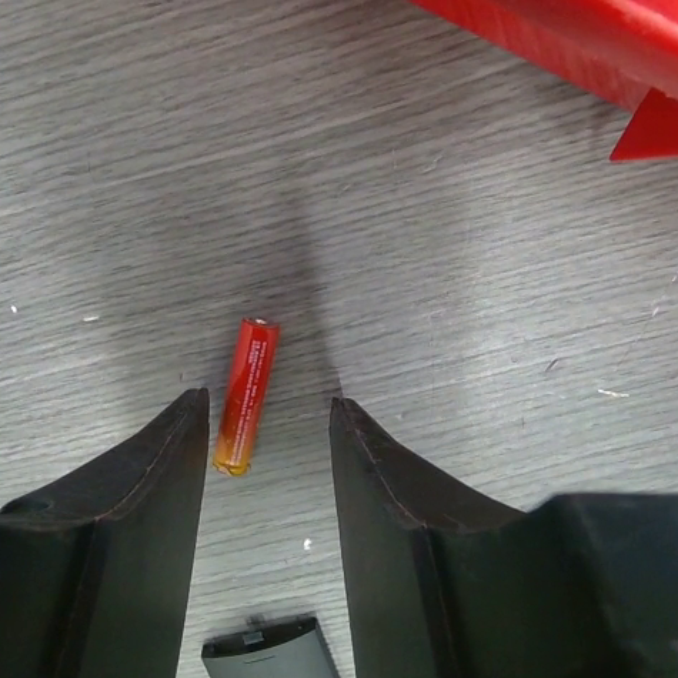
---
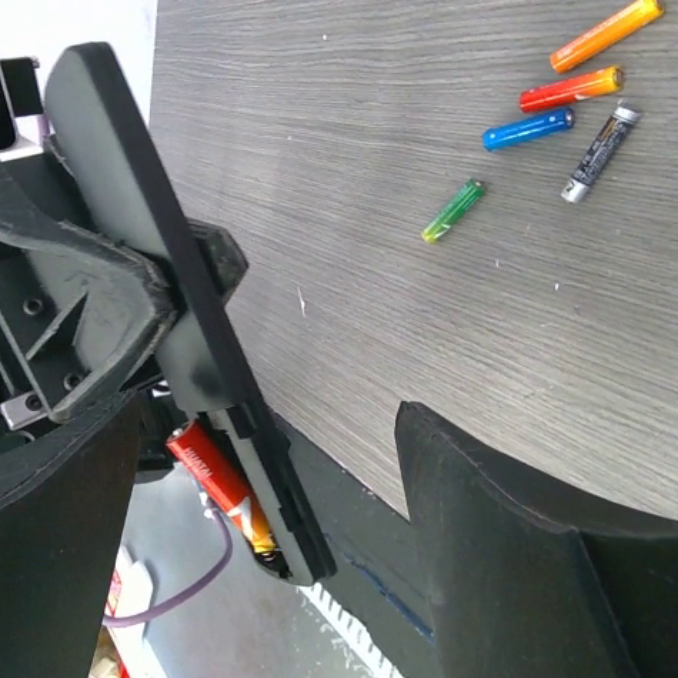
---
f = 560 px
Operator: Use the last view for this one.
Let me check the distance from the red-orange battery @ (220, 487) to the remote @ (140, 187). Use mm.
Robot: 83 millimeters.
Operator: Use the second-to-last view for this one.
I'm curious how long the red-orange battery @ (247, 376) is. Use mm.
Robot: 42 millimeters.
